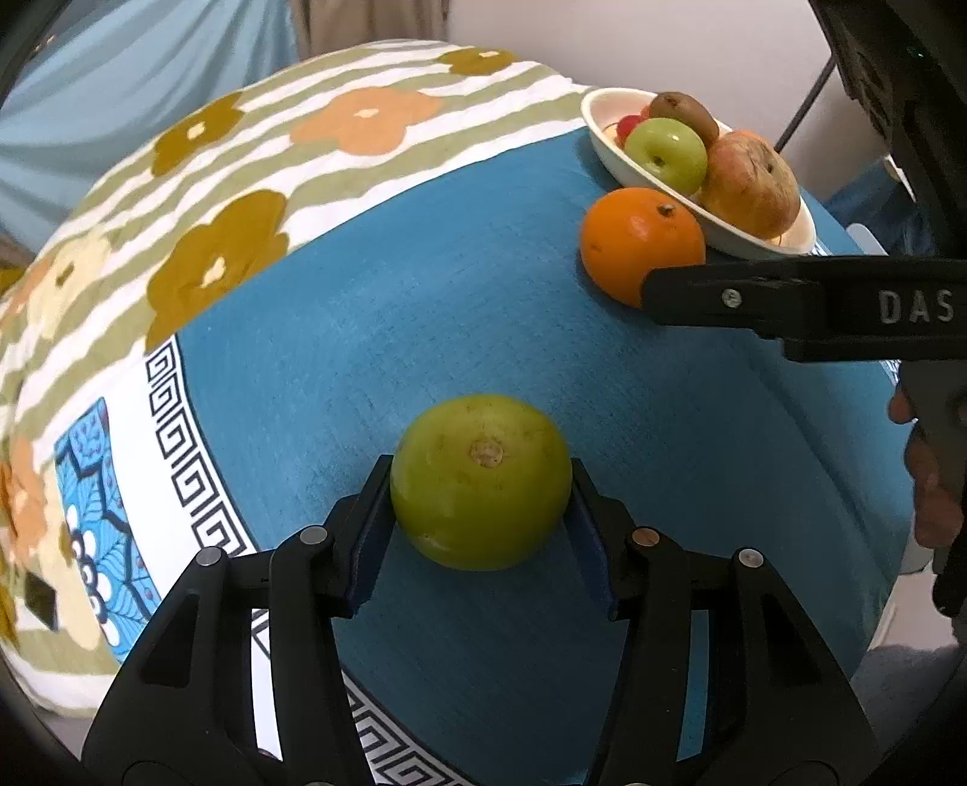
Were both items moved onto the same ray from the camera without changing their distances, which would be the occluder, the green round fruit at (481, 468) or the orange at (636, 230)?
the green round fruit
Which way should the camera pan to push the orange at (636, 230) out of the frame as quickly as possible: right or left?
left
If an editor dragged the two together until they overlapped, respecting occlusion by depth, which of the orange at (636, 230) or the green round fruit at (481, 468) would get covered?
the orange
